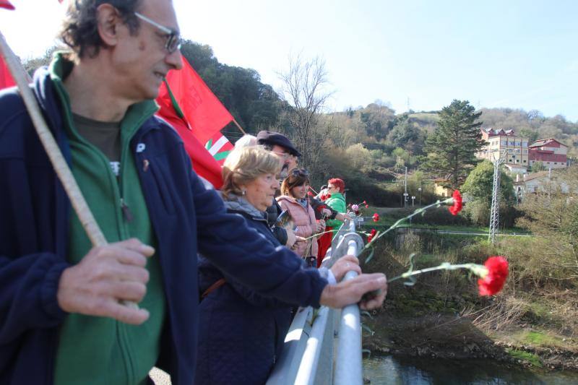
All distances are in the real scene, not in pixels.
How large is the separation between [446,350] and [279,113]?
82.9ft

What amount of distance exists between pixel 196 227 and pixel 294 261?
1.18ft

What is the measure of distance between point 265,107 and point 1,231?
4214 cm

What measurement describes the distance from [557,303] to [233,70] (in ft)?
116

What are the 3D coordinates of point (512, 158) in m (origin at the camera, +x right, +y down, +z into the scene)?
(40.10, -6.09, 77.88)

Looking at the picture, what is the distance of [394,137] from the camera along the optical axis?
76000 millimetres

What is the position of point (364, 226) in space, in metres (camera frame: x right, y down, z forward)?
(5.39, 2.43, 31.02)

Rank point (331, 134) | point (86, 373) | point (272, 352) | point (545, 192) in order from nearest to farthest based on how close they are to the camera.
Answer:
point (86, 373) → point (272, 352) → point (545, 192) → point (331, 134)

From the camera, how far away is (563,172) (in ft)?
88.5

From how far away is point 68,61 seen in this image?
128 cm

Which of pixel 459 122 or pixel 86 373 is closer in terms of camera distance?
pixel 86 373

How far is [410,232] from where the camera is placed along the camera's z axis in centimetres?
3091

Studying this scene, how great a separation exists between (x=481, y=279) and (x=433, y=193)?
47.4 metres

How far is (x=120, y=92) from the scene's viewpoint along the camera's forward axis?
129 centimetres

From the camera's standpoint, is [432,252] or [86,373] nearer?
[86,373]

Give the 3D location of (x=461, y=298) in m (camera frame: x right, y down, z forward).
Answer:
(9.85, 6.07, 24.81)

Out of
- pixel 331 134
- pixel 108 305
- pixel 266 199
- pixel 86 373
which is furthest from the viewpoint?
pixel 331 134

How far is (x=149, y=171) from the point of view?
1.32 meters

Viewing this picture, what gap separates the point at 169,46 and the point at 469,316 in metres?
25.9

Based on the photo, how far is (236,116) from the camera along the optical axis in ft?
137

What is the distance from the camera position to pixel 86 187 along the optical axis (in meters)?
1.18

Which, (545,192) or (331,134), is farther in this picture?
(331,134)

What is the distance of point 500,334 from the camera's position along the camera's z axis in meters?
23.0
